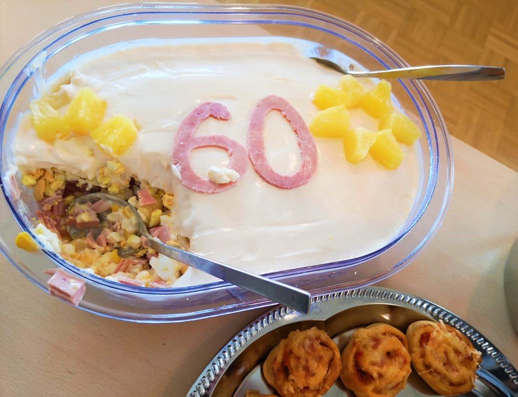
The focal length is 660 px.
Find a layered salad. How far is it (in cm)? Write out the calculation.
Position in the image: (216, 161)
Endpoints: (15, 157), (420, 161)
Span in pixels = sqrt((420 - 15)^2 + (161 - 157)^2) = 405 px
Actual span: about 29.2 cm
Depth = focal length * actual span / span in pixels = 660 * 29.2 / 405 = 47.6 cm
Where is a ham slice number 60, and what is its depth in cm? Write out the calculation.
Position in the image: (238, 150)
Endpoints: (174, 147), (315, 145)
Span in pixels = sqrt((315 - 174)^2 + (147 - 145)^2) = 141 px
Actual span: about 10.1 cm
Depth = focal length * actual span / span in pixels = 660 * 10.1 / 141 = 47.3 cm
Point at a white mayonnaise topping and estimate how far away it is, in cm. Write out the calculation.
Position in the image: (249, 203)
Endpoints: (61, 87), (401, 226)
Span in pixels = sqrt((401 - 61)^2 + (226 - 87)^2) = 367 px
Actual span: about 26.4 cm
Depth = focal length * actual span / span in pixels = 660 * 26.4 / 367 = 47.5 cm
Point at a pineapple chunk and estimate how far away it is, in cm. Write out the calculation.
Position in the image: (86, 112)
Endpoints: (77, 134), (93, 91)
Span in pixels = sqrt((93 - 77)^2 + (134 - 91)^2) = 46 px
Actual span: about 3.2 cm
Depth = focal length * actual span / span in pixels = 660 * 3.2 / 46 = 45.9 cm
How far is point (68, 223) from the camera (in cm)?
48.1
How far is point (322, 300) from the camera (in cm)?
45.5
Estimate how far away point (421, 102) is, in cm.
51.5
